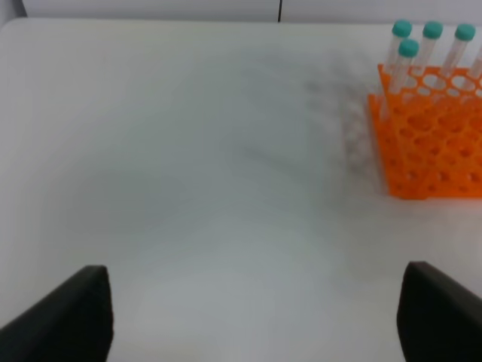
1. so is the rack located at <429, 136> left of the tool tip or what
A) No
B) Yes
A
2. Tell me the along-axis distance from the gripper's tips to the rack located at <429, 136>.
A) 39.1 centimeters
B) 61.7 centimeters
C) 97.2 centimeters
A
